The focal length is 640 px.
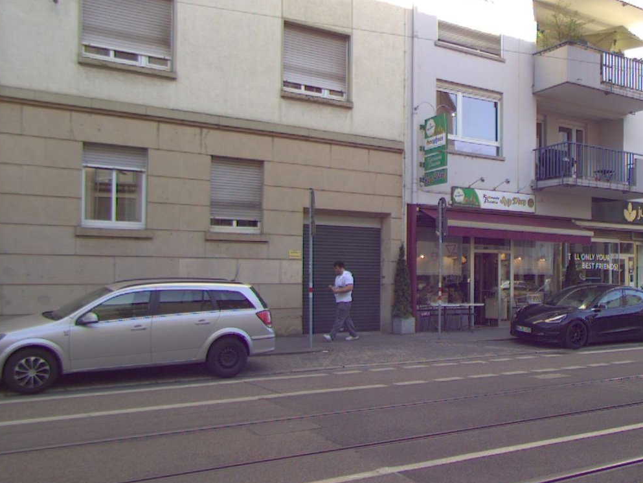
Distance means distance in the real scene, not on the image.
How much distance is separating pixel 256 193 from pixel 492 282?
8.30m

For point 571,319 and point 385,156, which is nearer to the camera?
point 571,319

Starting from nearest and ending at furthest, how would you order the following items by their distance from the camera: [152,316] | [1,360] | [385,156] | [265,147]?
[1,360], [152,316], [265,147], [385,156]

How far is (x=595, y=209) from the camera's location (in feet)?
64.3

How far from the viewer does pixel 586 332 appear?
14165 millimetres

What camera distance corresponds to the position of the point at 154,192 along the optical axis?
14.1 meters

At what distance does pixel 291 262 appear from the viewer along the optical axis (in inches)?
602

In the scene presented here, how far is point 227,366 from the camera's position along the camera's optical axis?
1071 cm

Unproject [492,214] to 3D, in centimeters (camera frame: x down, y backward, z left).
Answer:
(-75, -1748, -482)

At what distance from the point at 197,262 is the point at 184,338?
166 inches

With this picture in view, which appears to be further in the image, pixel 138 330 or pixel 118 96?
pixel 118 96

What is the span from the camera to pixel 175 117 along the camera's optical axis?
46.9ft

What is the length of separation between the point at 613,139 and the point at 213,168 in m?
13.5

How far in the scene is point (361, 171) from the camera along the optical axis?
1612 centimetres

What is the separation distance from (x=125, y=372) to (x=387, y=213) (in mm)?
7990

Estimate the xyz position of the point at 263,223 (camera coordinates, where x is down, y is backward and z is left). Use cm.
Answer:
(-39, -1507, 127)

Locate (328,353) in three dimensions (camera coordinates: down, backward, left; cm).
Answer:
(208, -1242, -16)

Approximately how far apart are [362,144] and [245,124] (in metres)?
3.00

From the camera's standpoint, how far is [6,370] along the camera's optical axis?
9464 mm

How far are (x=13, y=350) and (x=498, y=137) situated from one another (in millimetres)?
13349

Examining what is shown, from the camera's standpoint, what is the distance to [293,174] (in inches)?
606

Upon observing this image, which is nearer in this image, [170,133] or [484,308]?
[170,133]

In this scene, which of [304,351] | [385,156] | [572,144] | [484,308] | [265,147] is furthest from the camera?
[572,144]
